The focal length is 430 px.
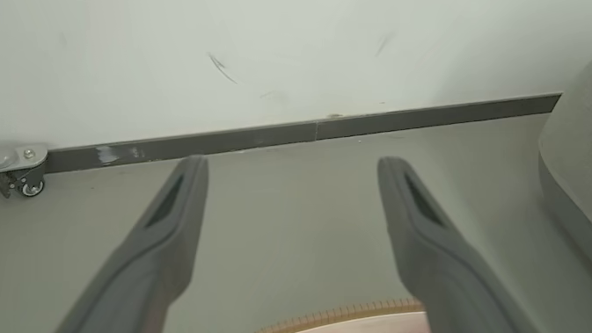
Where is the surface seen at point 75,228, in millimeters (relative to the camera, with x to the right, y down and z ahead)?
(-329, 93, 638)

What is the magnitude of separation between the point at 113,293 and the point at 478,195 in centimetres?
72.3

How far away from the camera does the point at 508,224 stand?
67.0 centimetres

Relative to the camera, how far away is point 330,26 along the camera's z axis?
632mm

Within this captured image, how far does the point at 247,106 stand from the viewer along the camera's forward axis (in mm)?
710

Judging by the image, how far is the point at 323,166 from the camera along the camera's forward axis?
74.8 cm

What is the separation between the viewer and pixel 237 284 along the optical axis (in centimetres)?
58.5

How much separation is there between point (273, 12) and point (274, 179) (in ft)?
0.891

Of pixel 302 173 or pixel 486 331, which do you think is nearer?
pixel 486 331

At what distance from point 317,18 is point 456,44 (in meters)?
0.253

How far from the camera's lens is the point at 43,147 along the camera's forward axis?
0.661m

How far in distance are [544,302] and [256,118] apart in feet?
1.684

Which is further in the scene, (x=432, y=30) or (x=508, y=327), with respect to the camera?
(x=432, y=30)

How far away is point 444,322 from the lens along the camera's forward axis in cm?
7.0

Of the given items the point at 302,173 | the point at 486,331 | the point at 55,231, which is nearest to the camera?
the point at 486,331

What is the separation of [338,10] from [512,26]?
0.312 m

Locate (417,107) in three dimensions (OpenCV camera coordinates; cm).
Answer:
(22.7, -11.0, 78.8)

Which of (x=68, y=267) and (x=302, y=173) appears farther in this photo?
(x=302, y=173)

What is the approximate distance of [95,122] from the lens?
2.205 feet

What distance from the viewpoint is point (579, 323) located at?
21.95 inches

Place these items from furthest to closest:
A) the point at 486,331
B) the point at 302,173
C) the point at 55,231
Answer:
the point at 302,173
the point at 55,231
the point at 486,331

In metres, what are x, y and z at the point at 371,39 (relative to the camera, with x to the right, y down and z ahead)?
(0.120, -0.201, 0.662)

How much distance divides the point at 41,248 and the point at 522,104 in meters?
0.886
